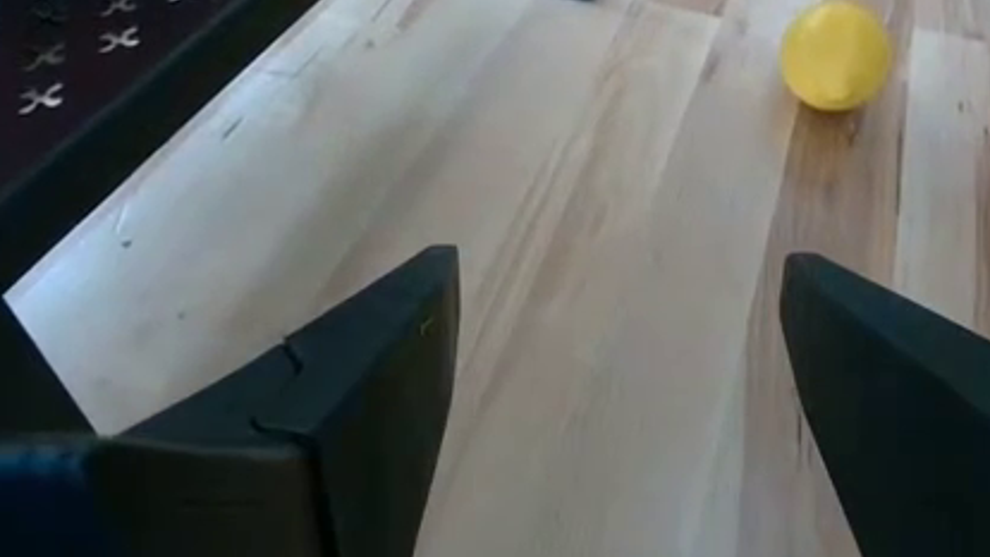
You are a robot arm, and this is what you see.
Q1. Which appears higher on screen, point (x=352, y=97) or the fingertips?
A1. Point (x=352, y=97)

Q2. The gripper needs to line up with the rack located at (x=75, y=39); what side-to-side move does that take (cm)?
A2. Left by 9.2 cm

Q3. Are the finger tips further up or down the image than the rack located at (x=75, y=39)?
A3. Down

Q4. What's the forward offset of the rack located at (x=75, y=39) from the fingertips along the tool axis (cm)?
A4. 3.3 cm

